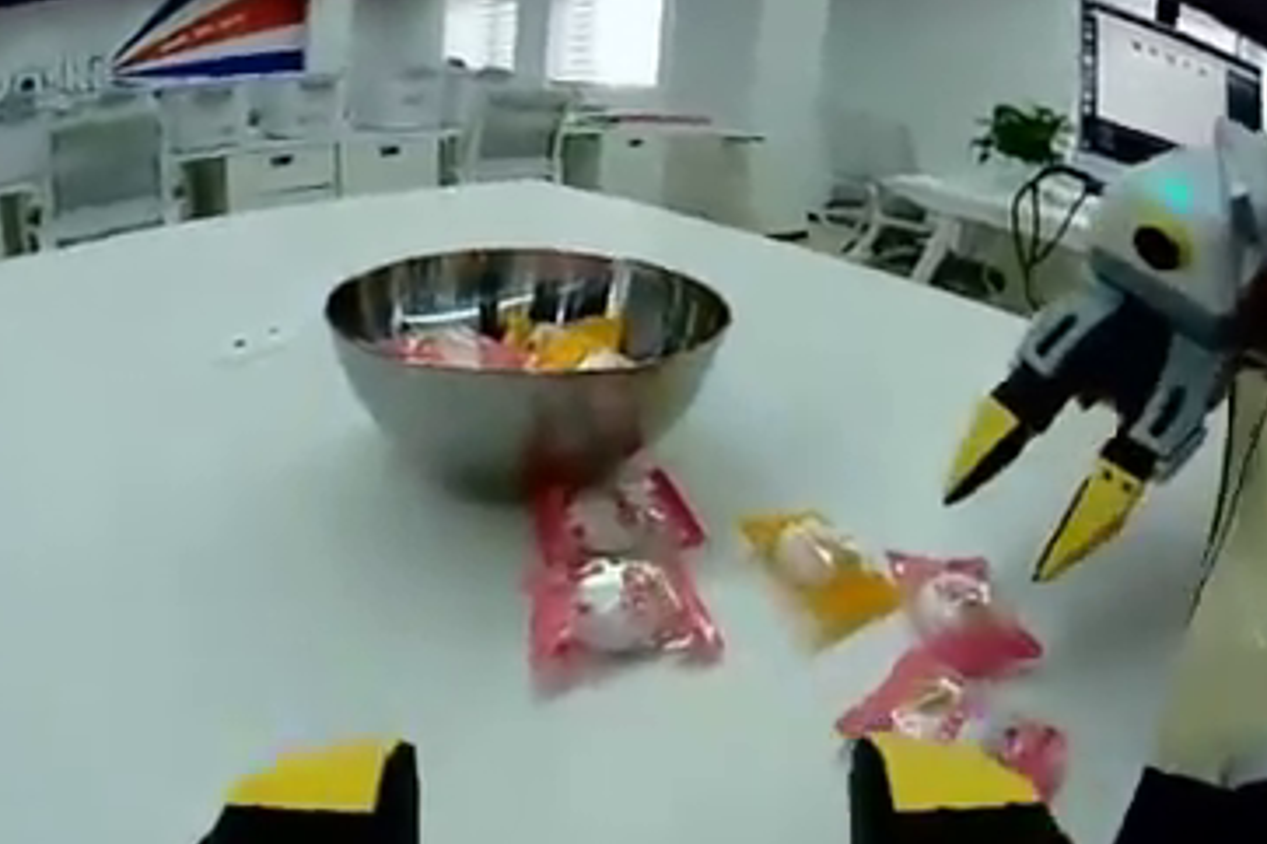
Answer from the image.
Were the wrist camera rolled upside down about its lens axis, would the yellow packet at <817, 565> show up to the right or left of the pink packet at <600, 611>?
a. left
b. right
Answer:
a
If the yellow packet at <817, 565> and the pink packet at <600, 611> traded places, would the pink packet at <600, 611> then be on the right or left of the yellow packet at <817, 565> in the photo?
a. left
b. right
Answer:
b
